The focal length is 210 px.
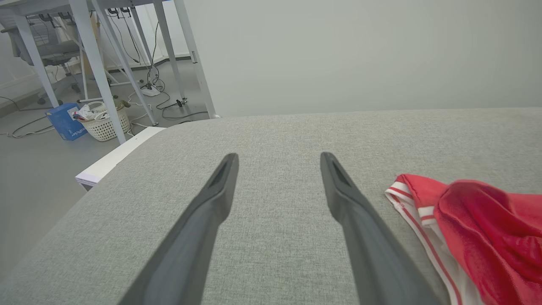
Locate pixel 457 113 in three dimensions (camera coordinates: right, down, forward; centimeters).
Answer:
(33.7, -5.7, 36.3)

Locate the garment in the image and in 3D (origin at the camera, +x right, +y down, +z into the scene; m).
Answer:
(478, 229), at (0.151, 0.062, 0.143)

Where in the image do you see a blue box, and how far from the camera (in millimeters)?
(64,124), 1268 millimeters

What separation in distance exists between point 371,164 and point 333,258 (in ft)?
0.433

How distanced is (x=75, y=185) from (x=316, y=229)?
1259mm

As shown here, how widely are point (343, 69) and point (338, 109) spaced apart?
0.398ft

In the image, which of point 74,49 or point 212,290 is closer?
point 212,290

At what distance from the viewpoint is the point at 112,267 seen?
196 millimetres

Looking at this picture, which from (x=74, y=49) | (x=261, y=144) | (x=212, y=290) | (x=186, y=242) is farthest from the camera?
(x=74, y=49)

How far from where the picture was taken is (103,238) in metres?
0.226

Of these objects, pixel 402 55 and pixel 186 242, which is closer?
pixel 186 242

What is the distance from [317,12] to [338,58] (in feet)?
0.408

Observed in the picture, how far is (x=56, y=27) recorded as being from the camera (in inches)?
76.94

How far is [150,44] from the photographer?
249.1 cm

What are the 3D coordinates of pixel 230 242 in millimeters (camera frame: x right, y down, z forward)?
(-40, 96, 200)

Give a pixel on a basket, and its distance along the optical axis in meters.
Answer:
[103,124], 1.191 meters

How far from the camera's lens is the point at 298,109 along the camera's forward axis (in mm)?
663

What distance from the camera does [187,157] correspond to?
0.332 metres

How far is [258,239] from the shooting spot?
0.651ft

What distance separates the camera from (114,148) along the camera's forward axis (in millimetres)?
1184
